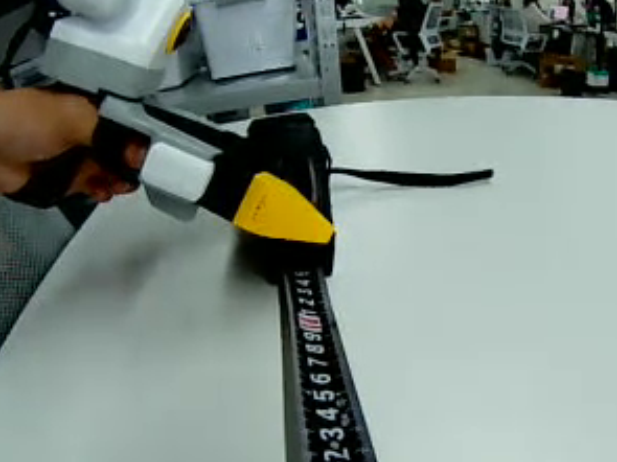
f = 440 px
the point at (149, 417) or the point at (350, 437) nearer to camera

point at (350, 437)

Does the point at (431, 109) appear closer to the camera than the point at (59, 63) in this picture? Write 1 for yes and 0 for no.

0

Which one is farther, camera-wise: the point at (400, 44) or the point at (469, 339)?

point at (400, 44)

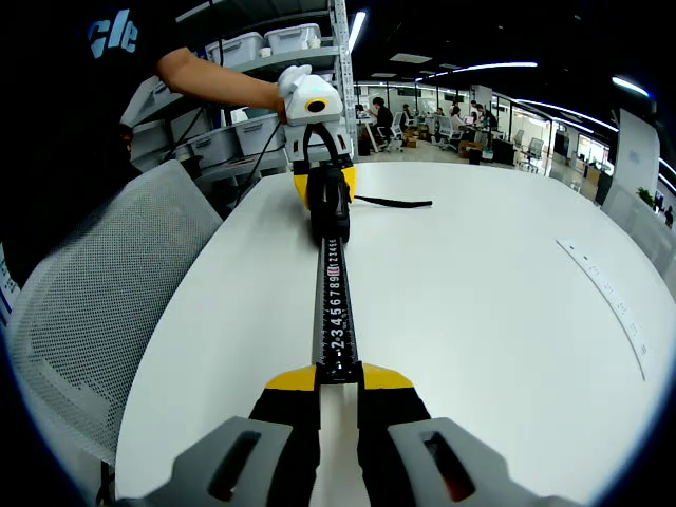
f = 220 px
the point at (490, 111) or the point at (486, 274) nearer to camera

point at (486, 274)

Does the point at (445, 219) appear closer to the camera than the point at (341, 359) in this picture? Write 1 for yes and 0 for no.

0

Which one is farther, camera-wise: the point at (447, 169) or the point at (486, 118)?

point at (486, 118)

